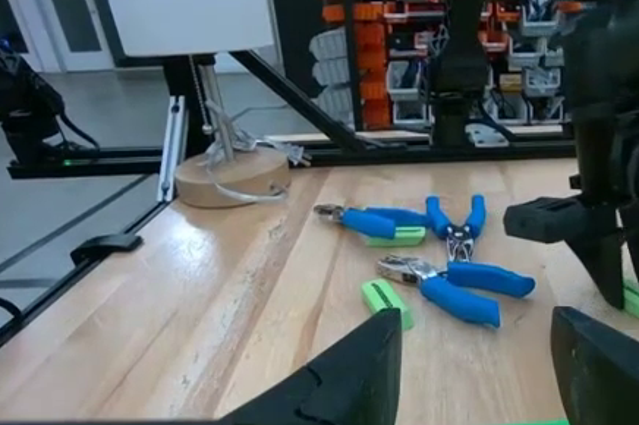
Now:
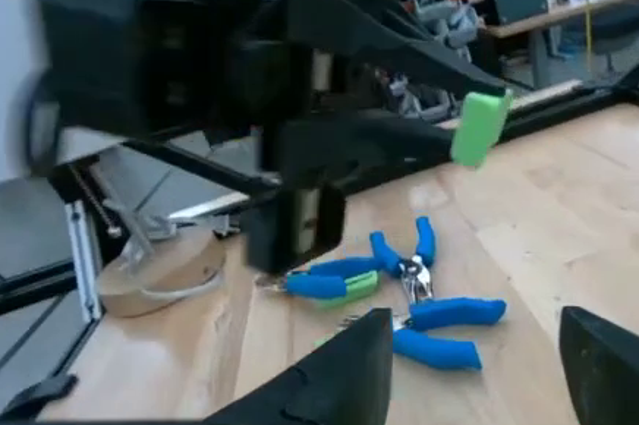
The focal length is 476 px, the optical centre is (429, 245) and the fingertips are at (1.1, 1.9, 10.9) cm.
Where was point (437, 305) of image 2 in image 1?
[472, 266]
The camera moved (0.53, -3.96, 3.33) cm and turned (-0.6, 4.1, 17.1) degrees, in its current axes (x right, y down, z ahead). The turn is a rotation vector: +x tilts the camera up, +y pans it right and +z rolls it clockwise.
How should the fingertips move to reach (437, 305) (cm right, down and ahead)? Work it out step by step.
In image 1: (472, 266)
Lens distortion: small
Corrected for the turn = (472, 266) rotated by (0.6, -4.1, -17.1) degrees = (442, 253)
Parallax in y = 253 - 305 = -52 px
Pixels from centre = 253 - 245 = 8 px
Depth = (focal length * move down - pixels from centre * move ahead) / parallax = (476 * (-3.96) - 8 * 3.33) / (-52) = (-1884.96 - 26.64) / (-52) = -1911.6 / (-52) = 36.8 cm
Right of the camera = (x - centre x) * depth / focal length = (437 - 429) * 36.8 / 476 = 0.6 cm
Down from the camera = (y - centre y) * depth / focal length = (305 - 245) * 36.8 / 476 = 4.6 cm
From the fingertips = (right, down, depth) - fingertips = (0.6, 4.6, 36.8) - (1.1, 1.9, 10.9) = (-0.5, 2.7, 25.9) cm
Between the fingers? no
